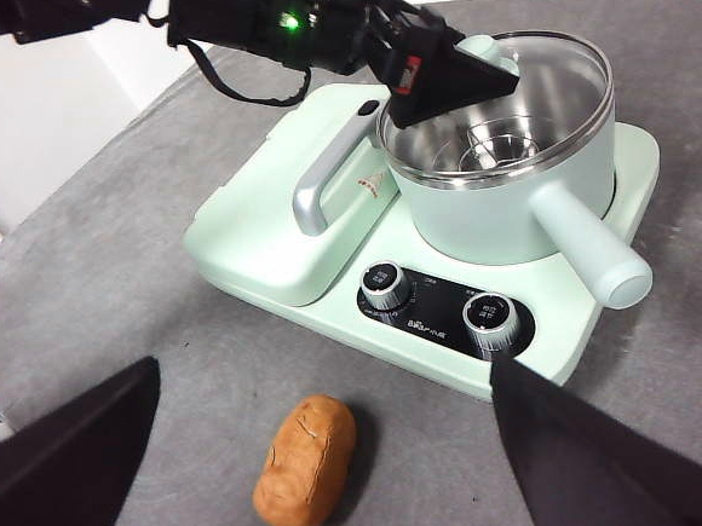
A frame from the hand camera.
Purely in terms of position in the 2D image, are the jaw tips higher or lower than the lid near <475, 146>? Lower.
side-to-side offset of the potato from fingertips Left by 0.017 m.
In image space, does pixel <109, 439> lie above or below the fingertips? Below.
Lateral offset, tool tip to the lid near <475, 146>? Right by 0.117 m.
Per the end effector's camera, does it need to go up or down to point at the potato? Down.
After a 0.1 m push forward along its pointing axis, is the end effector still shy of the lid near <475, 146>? Yes.
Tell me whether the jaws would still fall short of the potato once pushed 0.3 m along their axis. No.
